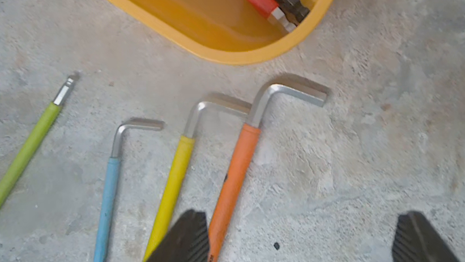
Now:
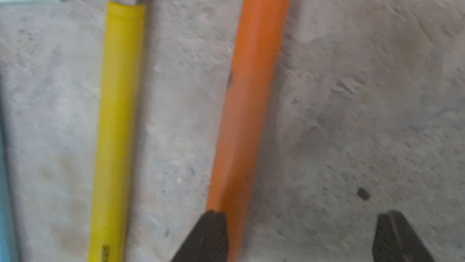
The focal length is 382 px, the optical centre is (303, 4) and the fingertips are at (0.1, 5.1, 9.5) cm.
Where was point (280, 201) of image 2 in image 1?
[237, 244]
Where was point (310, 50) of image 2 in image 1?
[261, 169]
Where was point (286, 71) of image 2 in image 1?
[249, 177]
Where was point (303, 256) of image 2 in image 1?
out of view
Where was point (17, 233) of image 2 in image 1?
[108, 242]
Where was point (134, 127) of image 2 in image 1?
[178, 193]
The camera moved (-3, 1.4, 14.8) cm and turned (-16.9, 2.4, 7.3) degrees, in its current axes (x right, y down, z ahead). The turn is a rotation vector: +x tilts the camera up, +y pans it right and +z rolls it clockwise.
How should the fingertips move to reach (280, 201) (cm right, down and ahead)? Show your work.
Same point in image 1: (237, 244)
Lens distortion: small, but non-square pixels can throw off triangulation
Depth by eye: about 11.0 cm
Right of the camera: about -0.6 cm
Down from the camera: about 5.3 cm
Offset = (right, down, depth) - fingertips = (-0.6, 5.3, 11.0) - (0.1, 5.1, 9.5) = (-0.7, 0.2, 1.5) cm
If I closed now, would that point be between the fingertips? maybe
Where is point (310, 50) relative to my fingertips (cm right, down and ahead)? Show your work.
Same point in image 1: (261, 169)
Lens distortion: small
Without the rotation = (261, 169) rotated by (16.9, -2.4, -7.3) degrees = (261, 52)
Disparity in x = 261 - 310 = -49 px
Pixels from centre = 261 - 303 = -42 px
Depth = (focal length * move right - pixels from centre * move ahead) / disparity = (382 * (-3) - (-42) * 14.8) / (-49) = (-1146 - (-621.6)) / (-49) = -524.4 / (-49) = 10.7 cm
Right of the camera = (x - centre x) * depth / focal length = (310 - 303) * 10.7 / 382 = 0.2 cm
Down from the camera = (y - centre y) * depth / focal length = (50 - 4) * 10.7 / 382 = 1.3 cm
Offset = (right, down, depth) - fingertips = (0.2, 1.3, 10.7) - (0.1, 5.1, 9.5) = (0.1, -3.8, 1.2) cm
If I closed now, would that point be between the fingertips? no
